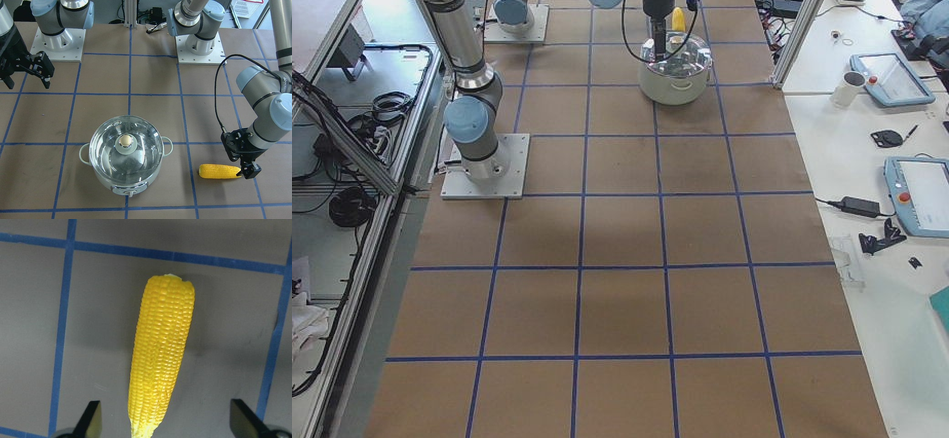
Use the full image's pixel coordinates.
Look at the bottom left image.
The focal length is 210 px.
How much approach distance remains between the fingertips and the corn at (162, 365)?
Approximately 38 mm
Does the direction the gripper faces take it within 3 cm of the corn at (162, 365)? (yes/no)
Yes
